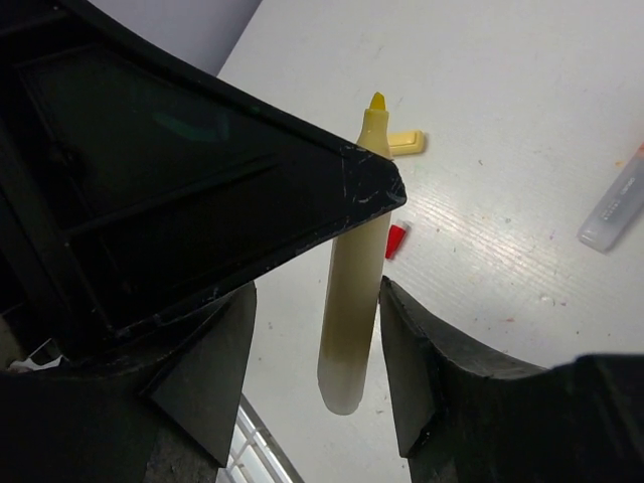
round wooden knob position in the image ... Can't see any round wooden knob.
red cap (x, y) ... <397, 239>
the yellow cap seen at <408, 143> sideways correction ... Right: 8.4 cm.
